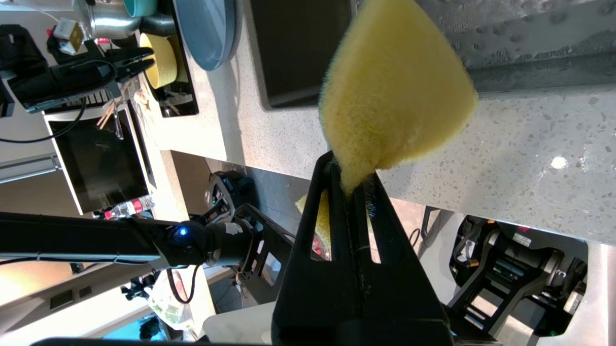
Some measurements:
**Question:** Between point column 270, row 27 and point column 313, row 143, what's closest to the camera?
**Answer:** point column 313, row 143

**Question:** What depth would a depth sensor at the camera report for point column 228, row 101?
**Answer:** roughly 608 mm

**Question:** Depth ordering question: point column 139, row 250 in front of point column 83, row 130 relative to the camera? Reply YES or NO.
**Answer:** YES

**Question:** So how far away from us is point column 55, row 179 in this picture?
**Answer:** roughly 1590 mm

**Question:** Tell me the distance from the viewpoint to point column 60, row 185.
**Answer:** roughly 1623 mm

